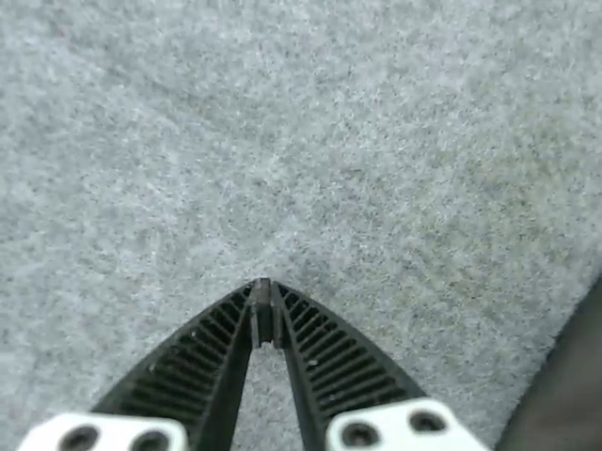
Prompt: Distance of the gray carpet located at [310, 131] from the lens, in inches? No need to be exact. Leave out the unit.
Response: 6

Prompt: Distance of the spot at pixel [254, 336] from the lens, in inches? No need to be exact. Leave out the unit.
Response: 5

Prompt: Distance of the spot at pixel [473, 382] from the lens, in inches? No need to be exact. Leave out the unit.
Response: 6

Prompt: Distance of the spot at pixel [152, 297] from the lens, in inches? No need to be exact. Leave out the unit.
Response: 6

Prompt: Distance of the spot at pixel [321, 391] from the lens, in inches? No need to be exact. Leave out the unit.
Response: 3

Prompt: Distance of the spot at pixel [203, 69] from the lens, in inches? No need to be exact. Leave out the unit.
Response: 6

